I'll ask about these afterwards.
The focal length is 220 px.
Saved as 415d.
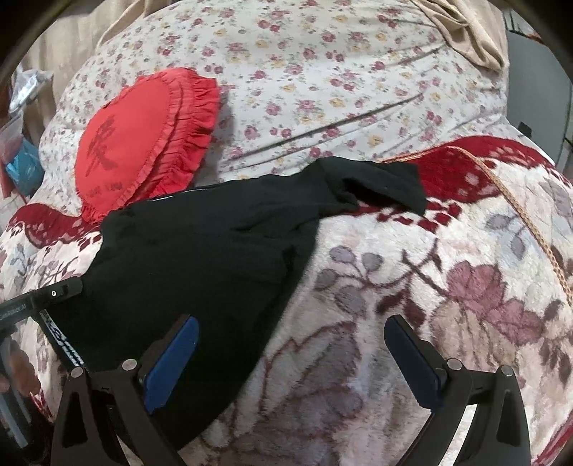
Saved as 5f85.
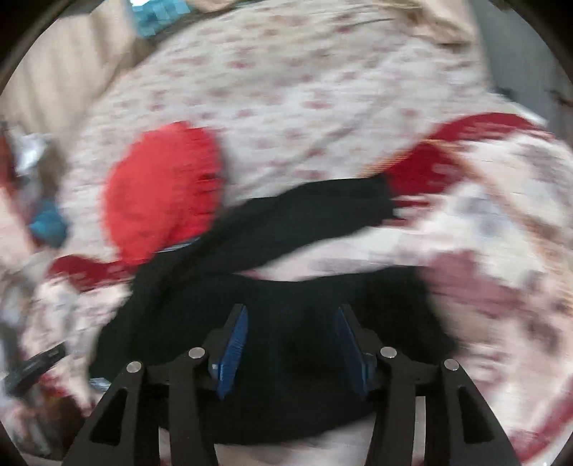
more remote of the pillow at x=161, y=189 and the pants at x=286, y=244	The pillow
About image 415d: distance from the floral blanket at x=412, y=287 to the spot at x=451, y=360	125mm
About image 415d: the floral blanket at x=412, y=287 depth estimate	176mm
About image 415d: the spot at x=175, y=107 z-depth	282mm
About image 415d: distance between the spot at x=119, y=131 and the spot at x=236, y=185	278mm
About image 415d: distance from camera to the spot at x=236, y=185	327mm
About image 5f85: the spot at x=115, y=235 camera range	444mm
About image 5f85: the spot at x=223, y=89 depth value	416mm
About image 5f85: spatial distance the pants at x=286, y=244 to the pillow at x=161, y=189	309mm
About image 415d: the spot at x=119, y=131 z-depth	279mm
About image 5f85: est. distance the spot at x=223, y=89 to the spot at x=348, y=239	470mm
